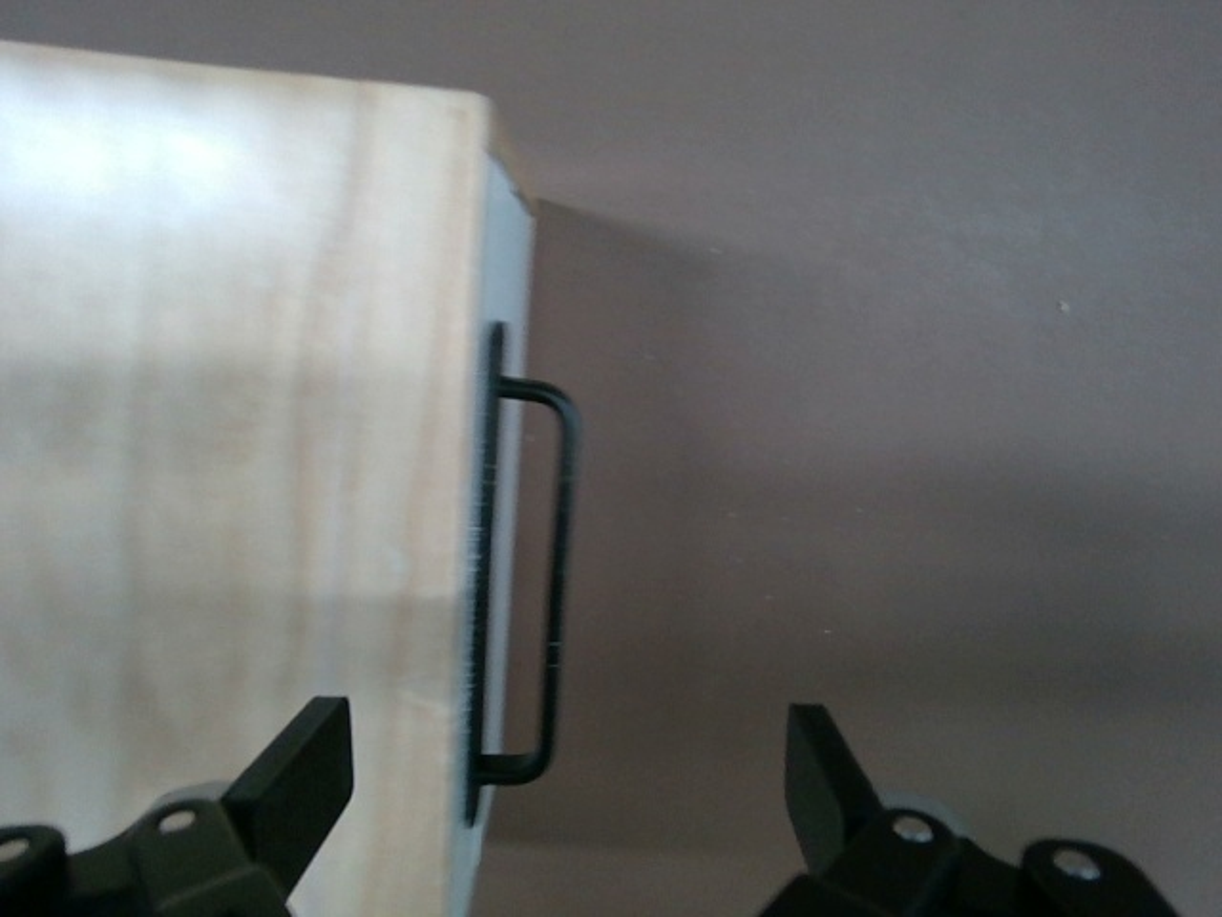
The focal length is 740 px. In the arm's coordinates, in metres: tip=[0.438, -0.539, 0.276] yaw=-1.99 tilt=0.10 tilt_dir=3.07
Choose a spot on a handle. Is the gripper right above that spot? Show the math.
Handle: pixel (503, 768)
Where the gripper would land: (583, 483)
Error right in the image: about -0.034 m
Error up in the image: about -0.088 m
Image right, in the arm's axes = (cos(yaw), sin(yaw)) = (cos(-1.99), sin(-1.99)) = (-0.407, -0.913)
Image up, in the arm's axes = (-sin(yaw), cos(yaw)) = (0.913, -0.407)
Move = error right * image right + error up * image up = -0.034 * (-0.407, -0.913) + (-0.088) * (0.913, -0.407) = (-0.067, 0.067) m
New position = tip + move = (0.438, -0.539) + (-0.067, 0.067) = (0.371, -0.472) m
Length of the move = sqrt((-0.067)^2 + 0.067^2) = 0.095 m
Lined up (within 0.02 m)? 0.095 >= 0.02, so no
